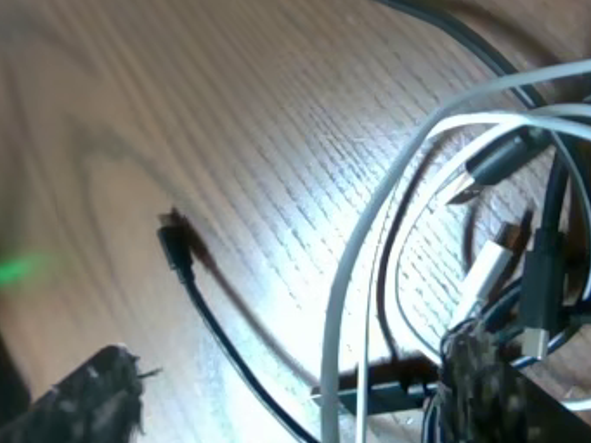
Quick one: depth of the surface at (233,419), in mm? Approximately 245 mm.
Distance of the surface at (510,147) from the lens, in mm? Approximately 157 mm.
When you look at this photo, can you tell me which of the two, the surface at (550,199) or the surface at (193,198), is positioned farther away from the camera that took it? The surface at (193,198).
